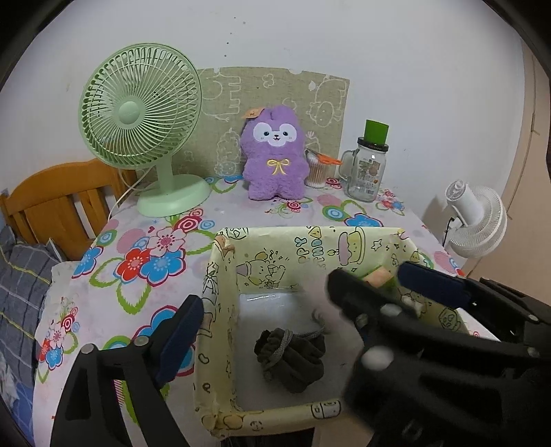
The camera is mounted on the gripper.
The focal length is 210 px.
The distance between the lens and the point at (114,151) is 23.8 centimetres.
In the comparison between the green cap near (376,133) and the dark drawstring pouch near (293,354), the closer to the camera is the dark drawstring pouch.
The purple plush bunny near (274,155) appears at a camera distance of 39.3 centimetres.
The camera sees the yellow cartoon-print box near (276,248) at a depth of 19.4 centimetres.
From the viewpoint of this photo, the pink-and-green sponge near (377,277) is 19.9 centimetres away.
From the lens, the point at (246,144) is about 40.9 centimetres away.
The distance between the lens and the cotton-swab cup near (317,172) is 46.9 centimetres.
